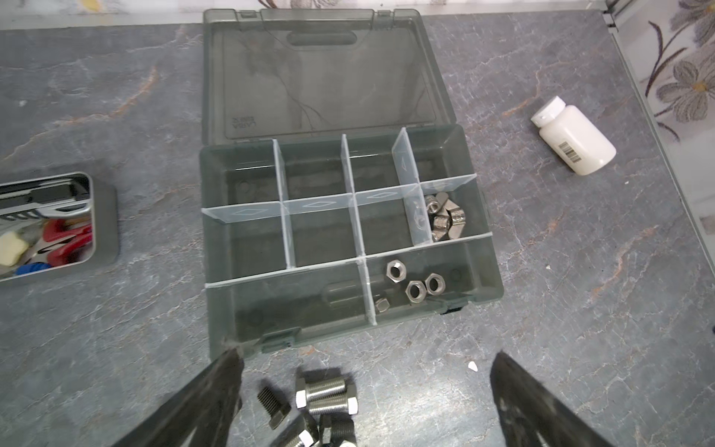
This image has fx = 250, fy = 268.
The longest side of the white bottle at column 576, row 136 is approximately 11.0cm.
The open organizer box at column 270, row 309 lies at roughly 27.4cm from the camera.
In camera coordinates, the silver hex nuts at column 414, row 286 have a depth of 29.9cm.
